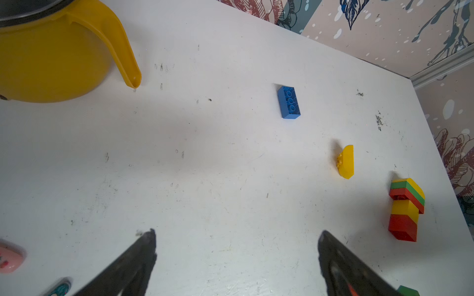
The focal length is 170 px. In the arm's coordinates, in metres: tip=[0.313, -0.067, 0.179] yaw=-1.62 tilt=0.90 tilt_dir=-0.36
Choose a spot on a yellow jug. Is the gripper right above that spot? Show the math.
Yellow jug: pixel (60, 39)
Going straight down, the gripper lands at: (193, 224)
Offset right in the picture: about -0.154 m
Offset up in the picture: about 0.158 m
Picture right, in the arm's axes = (cos(yaw), sin(yaw)) = (cos(-1.62), sin(-1.62)) = (-0.049, -0.999)
Picture up, in the arm's axes = (-sin(yaw), cos(yaw)) = (0.999, -0.049)
Move = offset right * picture right + offset up * picture up = -0.154 * (-0.049, -0.999) + 0.158 * (0.999, -0.049) = (0.165, 0.146) m
New position = tip + move = (0.313, -0.067) + (0.165, 0.146) = (0.478, 0.079) m
Length of the move = sqrt(0.165^2 + 0.146^2) = 0.220 m
Lined up (within 0.02 m)? 0.220 >= 0.02, so no
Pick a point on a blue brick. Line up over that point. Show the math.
Blue brick: pixel (287, 97)
Going straight down, the gripper lands at: (193, 224)
Offset right in the picture: about 0.172 m
Offset up in the picture: about 0.231 m
Picture right, in the arm's axes = (cos(yaw), sin(yaw)) = (cos(-1.62), sin(-1.62)) = (-0.049, -0.999)
Picture up, in the arm's axes = (-sin(yaw), cos(yaw)) = (0.999, -0.049)
Move = offset right * picture right + offset up * picture up = 0.172 * (-0.049, -0.999) + 0.231 * (0.999, -0.049) = (0.222, -0.183) m
New position = tip + move = (0.313, -0.067) + (0.222, -0.183) = (0.535, -0.250) m
Length of the move = sqrt(0.222^2 + (-0.183)^2) = 0.288 m
Lined up to begin with (within 0.02 m)? 0.288 >= 0.02, so no
